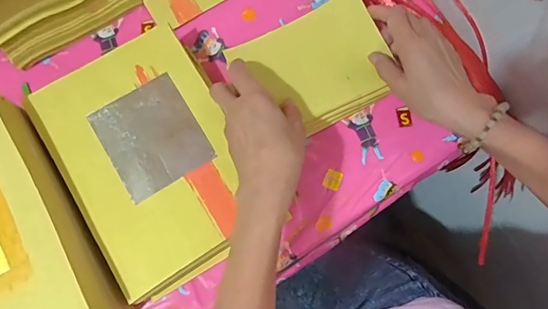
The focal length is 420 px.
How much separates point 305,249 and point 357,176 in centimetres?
9.5

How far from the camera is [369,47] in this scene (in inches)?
17.74

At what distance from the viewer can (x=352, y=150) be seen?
1.512 ft

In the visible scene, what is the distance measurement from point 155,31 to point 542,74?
0.396m

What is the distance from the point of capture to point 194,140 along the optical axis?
0.427 m

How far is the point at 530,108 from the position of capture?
1.456 feet

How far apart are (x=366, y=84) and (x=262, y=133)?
5.77 inches

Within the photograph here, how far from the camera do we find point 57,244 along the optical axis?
1.205 ft

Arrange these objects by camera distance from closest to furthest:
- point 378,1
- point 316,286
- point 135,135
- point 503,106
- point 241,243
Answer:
point 241,243 → point 503,106 → point 135,135 → point 378,1 → point 316,286

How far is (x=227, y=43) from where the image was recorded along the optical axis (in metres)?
0.496

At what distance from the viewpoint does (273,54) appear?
18.53 inches

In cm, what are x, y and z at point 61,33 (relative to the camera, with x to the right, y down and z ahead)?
(-23.5, -13.4, 48.3)

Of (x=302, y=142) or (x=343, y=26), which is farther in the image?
(x=343, y=26)

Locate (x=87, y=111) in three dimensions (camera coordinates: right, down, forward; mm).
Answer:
(-184, -43, 433)

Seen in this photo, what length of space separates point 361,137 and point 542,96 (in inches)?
7.51

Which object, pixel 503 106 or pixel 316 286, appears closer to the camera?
pixel 503 106

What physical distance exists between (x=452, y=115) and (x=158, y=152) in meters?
0.280

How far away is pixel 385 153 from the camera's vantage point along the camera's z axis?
1.509 ft

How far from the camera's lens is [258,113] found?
36.1 centimetres

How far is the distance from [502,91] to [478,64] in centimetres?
4.2

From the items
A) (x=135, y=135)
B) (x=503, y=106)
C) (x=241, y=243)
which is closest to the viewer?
(x=241, y=243)

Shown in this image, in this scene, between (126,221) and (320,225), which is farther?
(320,225)

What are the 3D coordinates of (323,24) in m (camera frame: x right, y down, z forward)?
(0.056, -0.145, 0.467)
